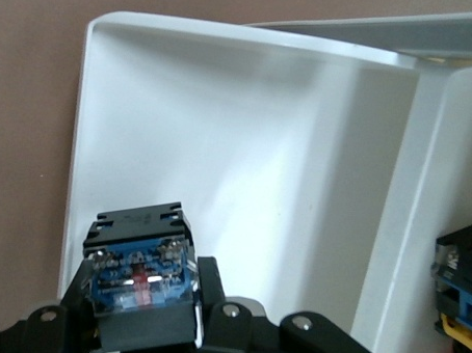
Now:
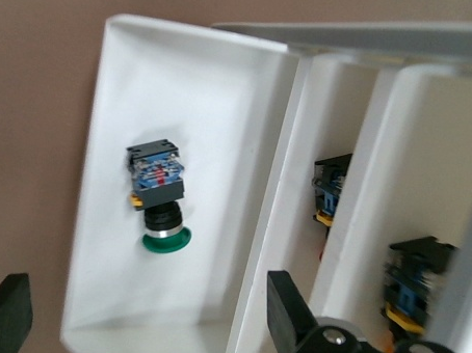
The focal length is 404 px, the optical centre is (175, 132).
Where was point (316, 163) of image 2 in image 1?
[440, 241]
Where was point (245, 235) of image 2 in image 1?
hidden
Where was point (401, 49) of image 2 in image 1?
out of view
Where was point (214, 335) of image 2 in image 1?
out of view
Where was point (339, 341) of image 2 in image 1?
on the gripper
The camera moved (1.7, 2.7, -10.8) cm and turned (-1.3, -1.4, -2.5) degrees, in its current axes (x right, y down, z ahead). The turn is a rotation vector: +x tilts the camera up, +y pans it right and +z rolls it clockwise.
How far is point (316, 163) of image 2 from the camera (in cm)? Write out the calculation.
In image 1: (440, 241)
Lens distortion: small
Without the rotation = (440, 241) rotated by (1.3, 1.4, 2.5) degrees = (448, 245)
Disparity in x = 448 - 316 = 132 px
Pixels from centre = 448 - 175 = 273 px
Depth = (focal length × move right - pixels from centre × move ahead) / disparity = (404 × 1.7 - 273 × (-10.8)) / 132 = (686.8 - (-2948.4)) / 132 = 3635.2 / 132 = 27.5 cm
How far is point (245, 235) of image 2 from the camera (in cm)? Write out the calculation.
In image 1: hidden, so can't triangulate
Depth ≈ 35.4 cm
